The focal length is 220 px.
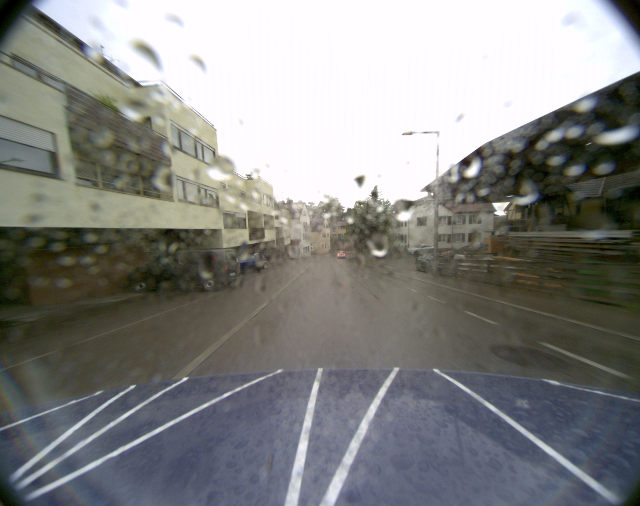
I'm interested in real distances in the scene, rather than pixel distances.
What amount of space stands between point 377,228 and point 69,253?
39.7 m

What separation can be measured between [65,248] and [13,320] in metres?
2.73

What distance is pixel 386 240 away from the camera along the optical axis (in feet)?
108

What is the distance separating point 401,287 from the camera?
10387 millimetres

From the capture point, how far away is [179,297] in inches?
370

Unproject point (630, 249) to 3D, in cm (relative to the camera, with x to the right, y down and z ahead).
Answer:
(1122, -20, 815)

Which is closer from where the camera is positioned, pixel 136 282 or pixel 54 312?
pixel 54 312

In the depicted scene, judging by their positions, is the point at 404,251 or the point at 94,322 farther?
the point at 404,251

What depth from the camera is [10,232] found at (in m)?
5.50

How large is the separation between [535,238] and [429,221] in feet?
71.6

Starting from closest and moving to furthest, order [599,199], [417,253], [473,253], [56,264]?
[56,264] → [473,253] → [599,199] → [417,253]

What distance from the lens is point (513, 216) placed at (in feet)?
91.2

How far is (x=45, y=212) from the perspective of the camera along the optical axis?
20.2 ft

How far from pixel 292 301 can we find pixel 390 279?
7.64 meters

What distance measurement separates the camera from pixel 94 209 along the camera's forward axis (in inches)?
291

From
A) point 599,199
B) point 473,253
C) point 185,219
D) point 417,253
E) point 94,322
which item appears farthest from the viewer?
point 417,253

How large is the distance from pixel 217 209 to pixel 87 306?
338 inches

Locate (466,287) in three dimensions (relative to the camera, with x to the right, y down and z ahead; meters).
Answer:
(6.22, 1.39, 9.64)

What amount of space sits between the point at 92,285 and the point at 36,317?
2392 millimetres

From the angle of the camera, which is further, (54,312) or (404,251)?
(404,251)

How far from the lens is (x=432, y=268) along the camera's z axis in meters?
14.8

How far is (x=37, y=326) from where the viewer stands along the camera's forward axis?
5.90 m

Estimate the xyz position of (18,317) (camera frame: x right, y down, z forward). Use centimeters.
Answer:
(-885, 181, 658)
